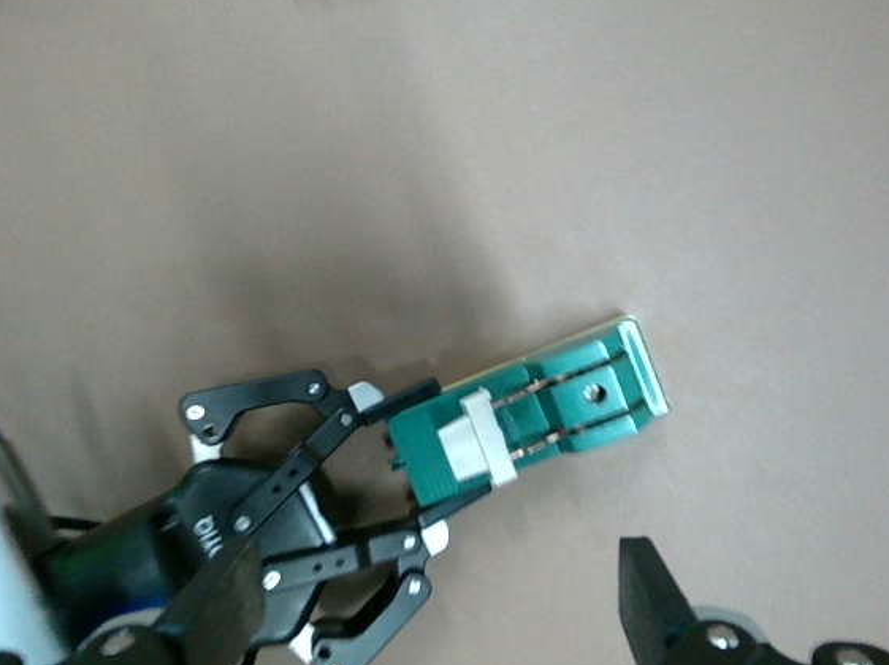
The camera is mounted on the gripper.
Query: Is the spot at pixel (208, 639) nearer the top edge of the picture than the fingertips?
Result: No.
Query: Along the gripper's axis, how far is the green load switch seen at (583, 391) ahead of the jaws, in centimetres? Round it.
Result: 9 cm.
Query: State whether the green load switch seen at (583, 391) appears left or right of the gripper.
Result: right
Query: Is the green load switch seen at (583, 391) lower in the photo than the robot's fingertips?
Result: No.
